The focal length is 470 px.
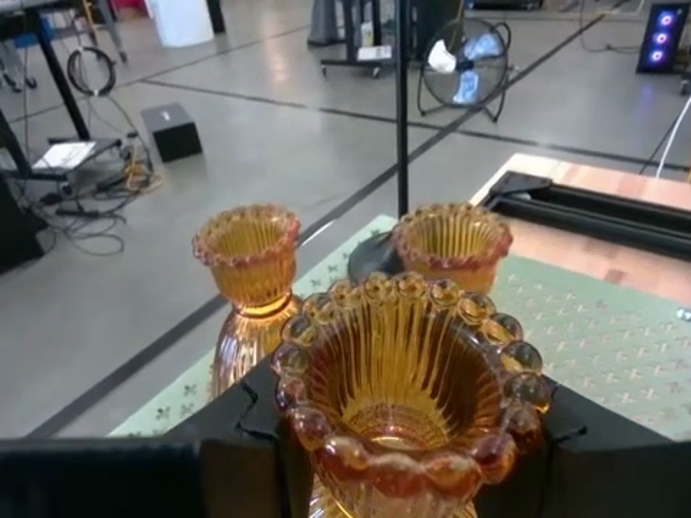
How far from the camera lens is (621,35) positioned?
444.6cm

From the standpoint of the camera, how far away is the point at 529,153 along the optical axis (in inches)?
102.57

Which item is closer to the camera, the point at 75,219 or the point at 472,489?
the point at 472,489

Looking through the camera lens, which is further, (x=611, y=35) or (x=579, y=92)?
(x=611, y=35)

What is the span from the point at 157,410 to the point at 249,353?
0.07 meters

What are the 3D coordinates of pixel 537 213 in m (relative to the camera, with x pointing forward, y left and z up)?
(0.550, -0.226, 0.053)

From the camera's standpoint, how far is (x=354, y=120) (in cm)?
322.9

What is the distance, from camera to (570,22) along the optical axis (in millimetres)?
4889

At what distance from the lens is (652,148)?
8.232 ft

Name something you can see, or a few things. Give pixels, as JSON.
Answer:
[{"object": "amber glass candle stick holder", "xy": [408, 377]}]

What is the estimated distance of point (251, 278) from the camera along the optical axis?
161 millimetres

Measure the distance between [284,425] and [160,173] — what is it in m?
3.06

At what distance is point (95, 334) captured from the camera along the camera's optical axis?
171.1cm

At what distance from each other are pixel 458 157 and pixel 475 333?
269.6cm

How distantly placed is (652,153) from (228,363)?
9.468 ft

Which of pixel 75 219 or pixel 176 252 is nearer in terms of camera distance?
pixel 176 252

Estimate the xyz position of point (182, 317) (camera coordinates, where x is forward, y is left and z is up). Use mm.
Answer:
(1743, 615, -220)

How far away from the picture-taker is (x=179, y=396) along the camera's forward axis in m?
0.22
